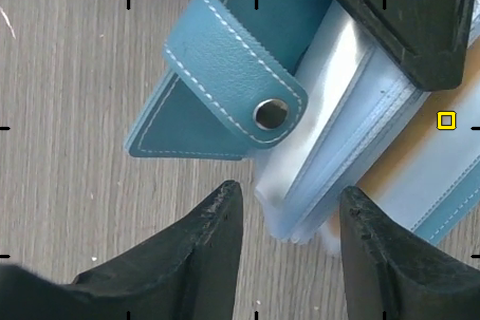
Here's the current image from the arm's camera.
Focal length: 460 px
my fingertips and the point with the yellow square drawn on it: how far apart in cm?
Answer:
Close to 5 cm.
